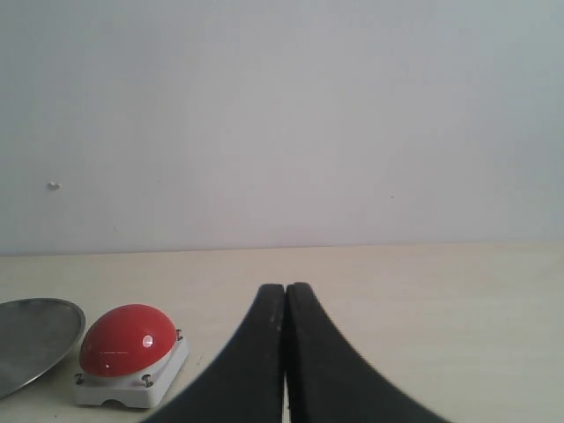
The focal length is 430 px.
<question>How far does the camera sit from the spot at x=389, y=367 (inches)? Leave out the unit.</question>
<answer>16.9</answer>
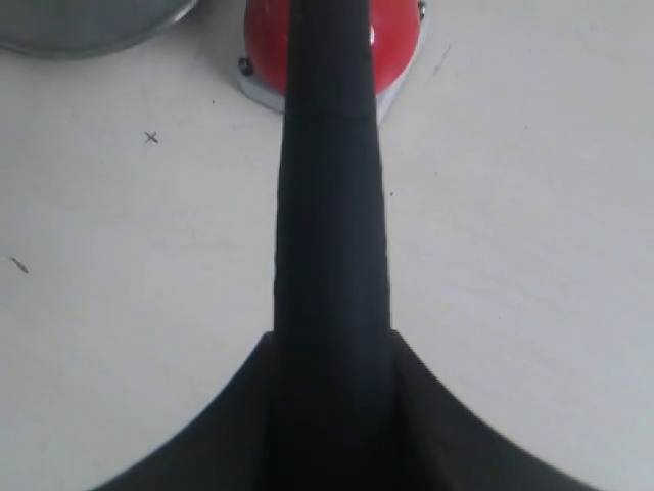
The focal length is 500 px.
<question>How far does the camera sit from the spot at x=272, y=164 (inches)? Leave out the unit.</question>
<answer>11.6</answer>
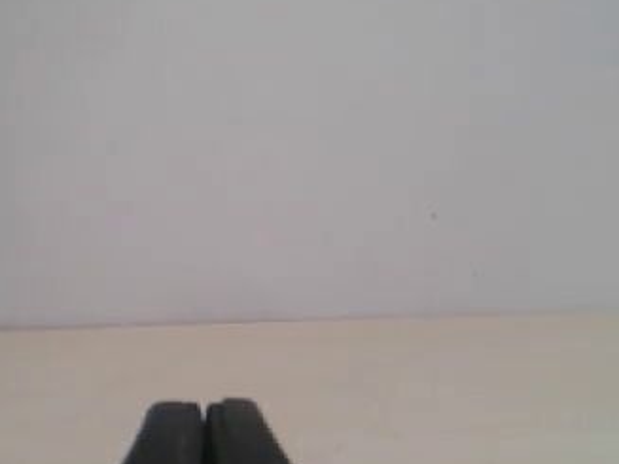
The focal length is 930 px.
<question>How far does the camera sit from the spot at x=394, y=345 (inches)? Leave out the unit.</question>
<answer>26.3</answer>
